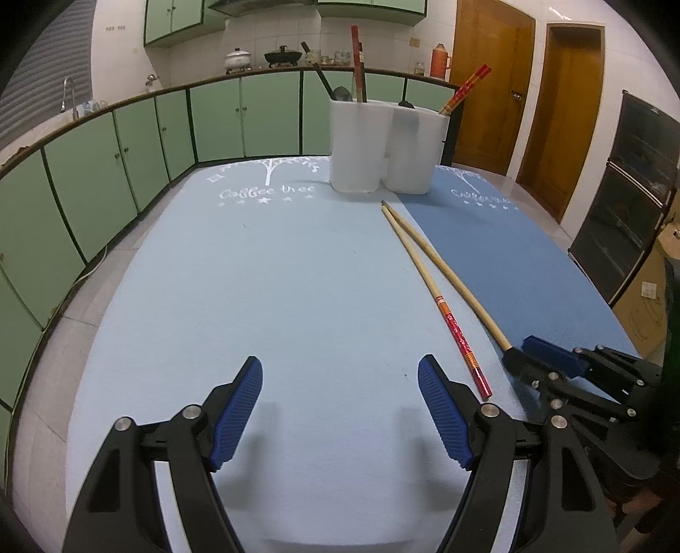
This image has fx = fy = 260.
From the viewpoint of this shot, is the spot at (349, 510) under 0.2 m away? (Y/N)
Y
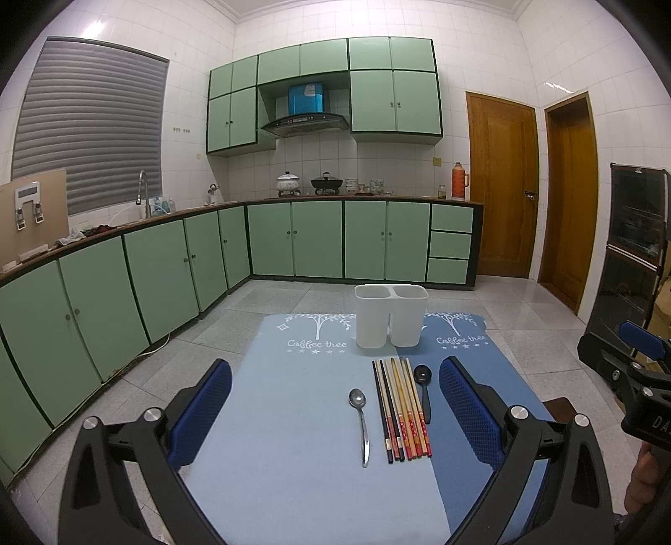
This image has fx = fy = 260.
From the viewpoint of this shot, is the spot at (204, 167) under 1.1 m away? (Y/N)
N
